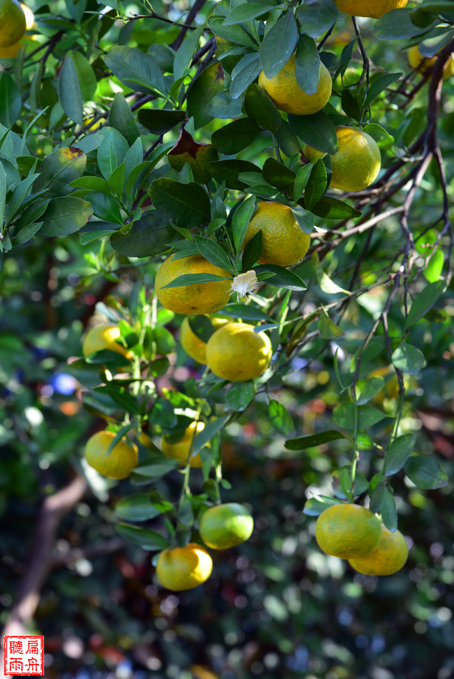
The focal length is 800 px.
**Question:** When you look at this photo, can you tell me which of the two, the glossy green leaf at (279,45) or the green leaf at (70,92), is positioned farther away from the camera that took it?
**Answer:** The green leaf.

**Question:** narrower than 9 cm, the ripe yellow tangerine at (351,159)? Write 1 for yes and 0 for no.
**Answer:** 1

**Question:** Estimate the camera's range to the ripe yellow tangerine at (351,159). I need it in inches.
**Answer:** 22.8 in.

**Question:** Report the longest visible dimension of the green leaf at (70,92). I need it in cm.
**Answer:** 6.2 cm.

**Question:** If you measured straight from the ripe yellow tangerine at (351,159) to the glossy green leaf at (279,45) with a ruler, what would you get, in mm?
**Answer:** 104 mm.

